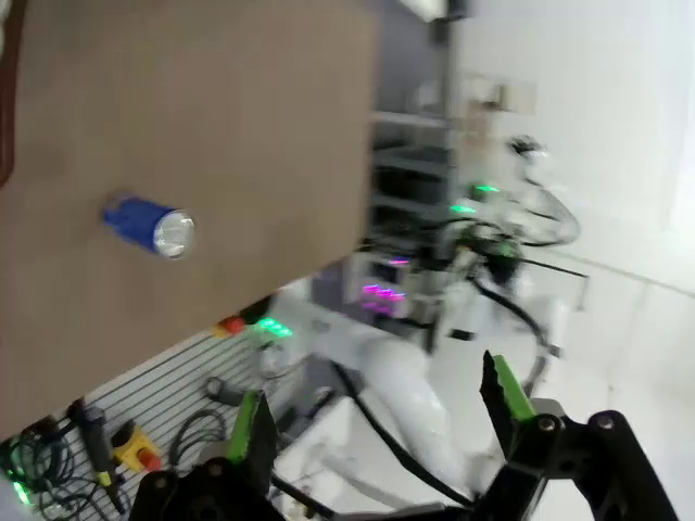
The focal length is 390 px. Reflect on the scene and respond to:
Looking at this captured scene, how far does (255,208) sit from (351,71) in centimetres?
37.6

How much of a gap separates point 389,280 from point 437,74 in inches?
82.14

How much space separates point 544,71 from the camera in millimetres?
3152

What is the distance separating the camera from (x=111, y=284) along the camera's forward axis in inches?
17.38

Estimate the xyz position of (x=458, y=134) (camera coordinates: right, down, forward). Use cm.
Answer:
(63.5, -76.8, 211.2)

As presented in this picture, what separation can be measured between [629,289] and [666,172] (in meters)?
1.241

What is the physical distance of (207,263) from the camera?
584 millimetres

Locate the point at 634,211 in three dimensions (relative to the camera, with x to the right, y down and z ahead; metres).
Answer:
(2.763, -0.547, 3.064)

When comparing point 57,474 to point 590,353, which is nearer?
point 57,474

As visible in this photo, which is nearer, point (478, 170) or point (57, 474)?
point (57, 474)

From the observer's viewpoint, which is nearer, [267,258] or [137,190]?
[137,190]

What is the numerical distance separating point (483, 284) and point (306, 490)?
0.922 meters

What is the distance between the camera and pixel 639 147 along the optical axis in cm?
285.4

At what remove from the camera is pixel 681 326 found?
2.972m

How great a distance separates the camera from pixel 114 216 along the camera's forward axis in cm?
39.1

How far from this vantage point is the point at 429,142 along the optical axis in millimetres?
3085

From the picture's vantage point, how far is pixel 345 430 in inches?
53.56
